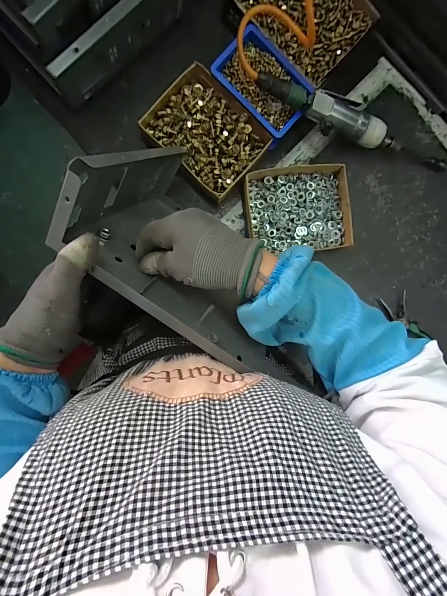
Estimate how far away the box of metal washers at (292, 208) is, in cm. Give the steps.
Edge pixels: (244, 207), (350, 207)
True span ≈ 18.4 cm
Span in pixels = 350 - 244 = 106 px
Focal length ≈ 290 px
Depth = focal length · true span / span in pixels = 290 · 18.4 / 106 = 50.3 cm
